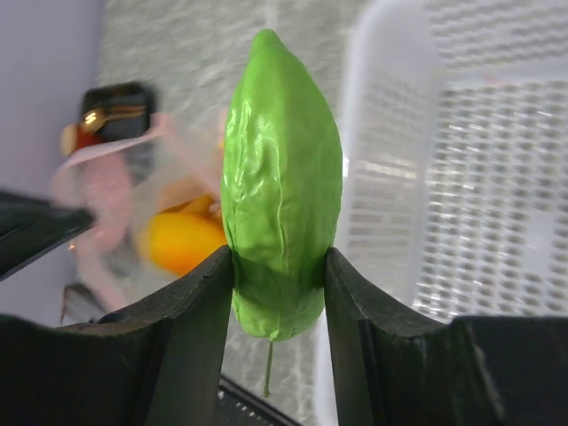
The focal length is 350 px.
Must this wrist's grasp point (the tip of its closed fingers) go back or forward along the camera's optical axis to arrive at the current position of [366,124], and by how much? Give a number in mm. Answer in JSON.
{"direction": "forward", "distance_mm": 119}

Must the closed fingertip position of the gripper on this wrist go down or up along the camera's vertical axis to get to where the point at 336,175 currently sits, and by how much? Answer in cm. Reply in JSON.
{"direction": "up", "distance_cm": 3.2}

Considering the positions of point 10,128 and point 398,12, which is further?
point 10,128

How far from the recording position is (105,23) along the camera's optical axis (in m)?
0.71

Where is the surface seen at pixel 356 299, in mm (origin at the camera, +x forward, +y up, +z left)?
(86, -22, -16)

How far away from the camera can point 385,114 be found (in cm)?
28.2

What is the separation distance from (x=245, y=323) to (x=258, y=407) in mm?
407

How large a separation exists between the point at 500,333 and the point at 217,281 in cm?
8.4

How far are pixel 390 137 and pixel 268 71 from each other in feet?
0.66

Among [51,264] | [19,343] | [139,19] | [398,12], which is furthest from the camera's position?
[51,264]

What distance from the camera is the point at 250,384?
0.45 m

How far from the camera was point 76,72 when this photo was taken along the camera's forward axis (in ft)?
2.37

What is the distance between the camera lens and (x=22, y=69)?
653 mm

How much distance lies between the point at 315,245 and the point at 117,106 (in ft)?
2.18

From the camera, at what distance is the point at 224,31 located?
49.7 centimetres

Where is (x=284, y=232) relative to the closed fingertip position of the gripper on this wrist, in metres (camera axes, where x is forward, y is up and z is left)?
(-0.029, 0.011, -0.003)

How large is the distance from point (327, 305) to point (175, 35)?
60.9 centimetres

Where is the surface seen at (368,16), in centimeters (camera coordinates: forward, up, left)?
(25.4, 14.3, -5.7)

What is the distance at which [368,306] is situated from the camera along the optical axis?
8.2cm

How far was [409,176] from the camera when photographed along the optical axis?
0.31 meters

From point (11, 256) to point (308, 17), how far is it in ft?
1.25

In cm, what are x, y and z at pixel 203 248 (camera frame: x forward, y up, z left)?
(30.7, -3.2, 7.7)

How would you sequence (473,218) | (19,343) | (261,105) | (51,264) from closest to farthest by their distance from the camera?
(19,343) → (261,105) → (473,218) → (51,264)

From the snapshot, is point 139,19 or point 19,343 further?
point 139,19

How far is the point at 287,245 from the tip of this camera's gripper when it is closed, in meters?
0.03

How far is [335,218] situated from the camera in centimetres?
13.7
